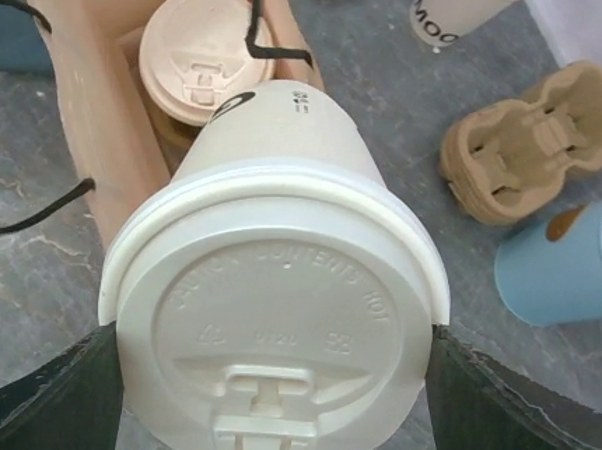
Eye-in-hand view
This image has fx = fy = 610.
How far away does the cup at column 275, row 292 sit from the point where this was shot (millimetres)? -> I'd estimate 134 mm.
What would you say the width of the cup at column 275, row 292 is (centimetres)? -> I'd put it at 8 cm.
